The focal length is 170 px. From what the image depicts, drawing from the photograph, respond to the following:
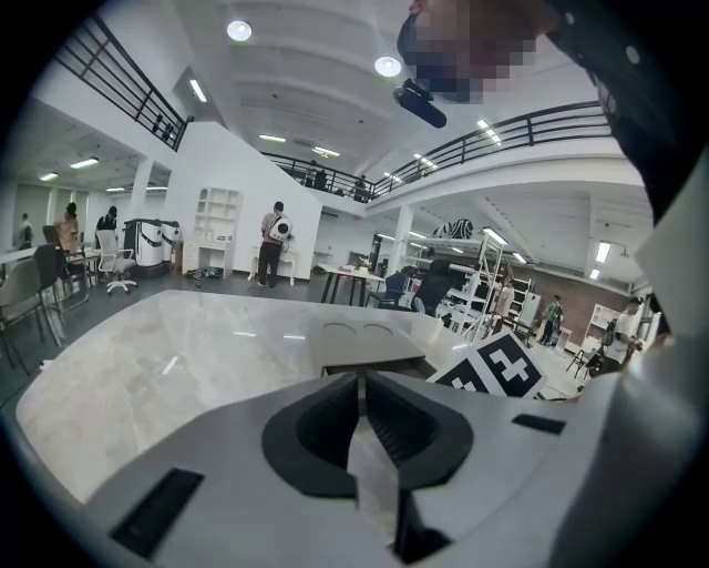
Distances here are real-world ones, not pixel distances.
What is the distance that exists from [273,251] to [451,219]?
443.4 centimetres

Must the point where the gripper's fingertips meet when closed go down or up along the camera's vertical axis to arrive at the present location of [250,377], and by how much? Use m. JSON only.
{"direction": "down", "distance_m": 0.109}

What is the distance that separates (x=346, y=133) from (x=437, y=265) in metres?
6.297

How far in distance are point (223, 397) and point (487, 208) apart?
12.665ft

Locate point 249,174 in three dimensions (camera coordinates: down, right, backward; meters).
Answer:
(-2.417, -2.313, -2.861)

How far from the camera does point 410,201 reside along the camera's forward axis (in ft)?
10.797

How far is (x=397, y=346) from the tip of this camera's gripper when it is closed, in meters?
0.292

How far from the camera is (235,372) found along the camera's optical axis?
24.3cm

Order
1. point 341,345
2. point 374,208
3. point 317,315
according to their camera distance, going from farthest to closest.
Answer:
1. point 374,208
2. point 317,315
3. point 341,345

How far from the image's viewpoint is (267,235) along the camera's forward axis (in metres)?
2.944

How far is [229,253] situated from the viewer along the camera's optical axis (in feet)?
10.014

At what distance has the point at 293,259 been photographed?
3514mm

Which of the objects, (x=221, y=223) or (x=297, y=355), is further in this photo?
(x=221, y=223)

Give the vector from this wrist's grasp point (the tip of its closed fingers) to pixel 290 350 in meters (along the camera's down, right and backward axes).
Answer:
(0.094, -0.159, -0.247)

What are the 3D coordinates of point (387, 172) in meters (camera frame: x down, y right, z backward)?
(-5.116, 1.375, -6.611)

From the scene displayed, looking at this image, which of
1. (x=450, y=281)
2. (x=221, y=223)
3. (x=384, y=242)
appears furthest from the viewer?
(x=384, y=242)

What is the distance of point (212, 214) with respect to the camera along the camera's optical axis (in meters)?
2.783

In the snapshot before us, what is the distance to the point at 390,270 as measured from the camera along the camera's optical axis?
3.778m

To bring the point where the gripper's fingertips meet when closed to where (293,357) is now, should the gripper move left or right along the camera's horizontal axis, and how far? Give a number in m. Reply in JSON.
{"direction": "left", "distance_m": 0.146}

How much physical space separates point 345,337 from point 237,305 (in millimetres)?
388

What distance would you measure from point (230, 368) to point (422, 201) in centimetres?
365.7

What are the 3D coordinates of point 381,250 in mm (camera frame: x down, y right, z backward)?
(-1442, 1005, -6566)

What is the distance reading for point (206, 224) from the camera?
2793 millimetres

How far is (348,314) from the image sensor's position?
64.8 cm

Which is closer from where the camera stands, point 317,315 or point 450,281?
point 317,315

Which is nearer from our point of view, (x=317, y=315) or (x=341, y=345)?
(x=341, y=345)

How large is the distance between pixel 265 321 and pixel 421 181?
11.636ft
